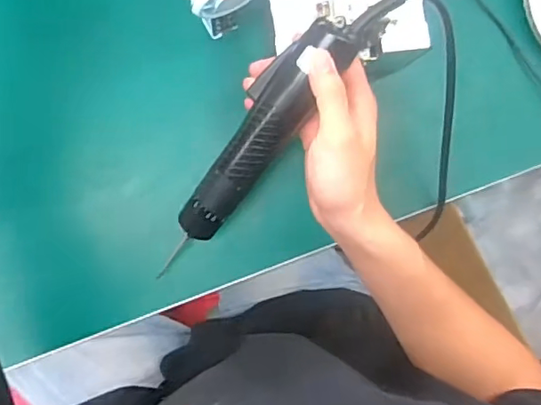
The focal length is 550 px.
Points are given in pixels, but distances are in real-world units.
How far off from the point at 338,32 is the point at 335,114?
0.193ft

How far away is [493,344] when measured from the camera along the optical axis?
17.01 inches

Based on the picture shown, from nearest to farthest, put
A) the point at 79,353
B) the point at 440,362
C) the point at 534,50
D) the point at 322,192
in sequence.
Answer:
the point at 322,192, the point at 440,362, the point at 534,50, the point at 79,353

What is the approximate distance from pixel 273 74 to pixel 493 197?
93.2 cm

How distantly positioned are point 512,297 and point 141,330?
860 mm

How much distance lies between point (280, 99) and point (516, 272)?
37.91 inches

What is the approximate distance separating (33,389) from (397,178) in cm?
41.7

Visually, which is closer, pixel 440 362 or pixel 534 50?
pixel 440 362

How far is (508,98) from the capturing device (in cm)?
51.3

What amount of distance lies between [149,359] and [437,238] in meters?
0.52

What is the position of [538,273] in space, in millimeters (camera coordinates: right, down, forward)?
(568, 144, 1170)

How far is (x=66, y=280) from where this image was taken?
1.828 ft

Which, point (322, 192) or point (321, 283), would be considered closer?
point (322, 192)

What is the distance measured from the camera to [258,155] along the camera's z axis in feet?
1.33

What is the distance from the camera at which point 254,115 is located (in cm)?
39.6

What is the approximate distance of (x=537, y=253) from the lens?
1167 millimetres

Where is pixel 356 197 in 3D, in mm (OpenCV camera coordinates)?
(59, -5, 371)

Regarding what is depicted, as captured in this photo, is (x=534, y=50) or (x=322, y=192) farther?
(x=534, y=50)

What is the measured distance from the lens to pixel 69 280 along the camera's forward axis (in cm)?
55.8

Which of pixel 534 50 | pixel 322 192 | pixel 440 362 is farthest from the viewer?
pixel 534 50

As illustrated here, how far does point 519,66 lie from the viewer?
50.2cm

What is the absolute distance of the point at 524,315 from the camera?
1169mm

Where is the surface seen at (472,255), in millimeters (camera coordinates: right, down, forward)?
(329, 82, 898)
